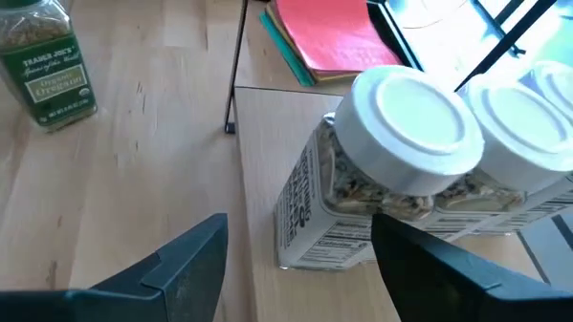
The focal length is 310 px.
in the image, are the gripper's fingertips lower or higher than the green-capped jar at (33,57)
Lower.

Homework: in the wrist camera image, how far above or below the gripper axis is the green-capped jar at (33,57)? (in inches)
2.2 inches up.

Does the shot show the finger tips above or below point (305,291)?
Above.

